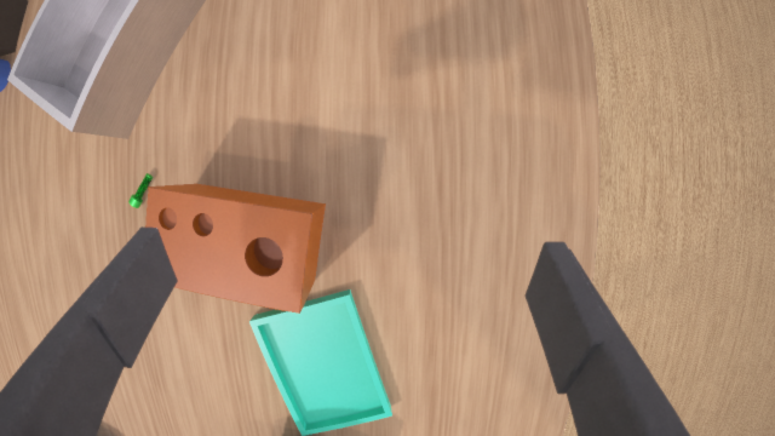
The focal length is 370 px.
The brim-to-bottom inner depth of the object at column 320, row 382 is 0.8 centimeters.
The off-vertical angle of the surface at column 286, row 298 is 90°.
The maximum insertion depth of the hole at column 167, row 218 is 0.4 centimeters.
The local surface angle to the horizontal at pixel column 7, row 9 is 90°.
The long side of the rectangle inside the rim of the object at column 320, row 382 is 8.8 centimeters.
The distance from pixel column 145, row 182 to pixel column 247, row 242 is 11.0 centimeters.
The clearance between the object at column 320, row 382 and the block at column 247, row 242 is 1.2 centimeters.
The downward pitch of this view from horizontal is 83°.
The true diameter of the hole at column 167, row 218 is 1.1 centimeters.
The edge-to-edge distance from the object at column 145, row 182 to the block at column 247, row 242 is 3.3 centimeters.
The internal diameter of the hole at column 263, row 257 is 1.9 centimeters.
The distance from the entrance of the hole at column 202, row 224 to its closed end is 0.7 centimeters.
